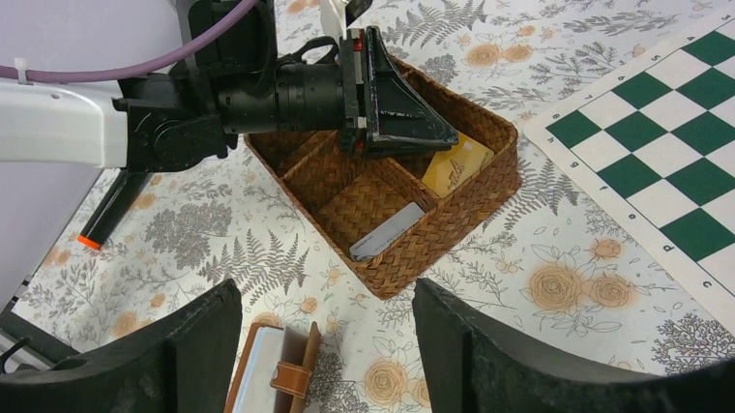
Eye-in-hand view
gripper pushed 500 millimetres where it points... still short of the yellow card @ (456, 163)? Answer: no
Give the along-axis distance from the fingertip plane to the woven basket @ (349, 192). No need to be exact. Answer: 28 centimetres
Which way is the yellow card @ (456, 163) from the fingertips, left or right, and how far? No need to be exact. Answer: right: 13 centimetres
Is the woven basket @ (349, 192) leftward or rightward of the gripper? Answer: right
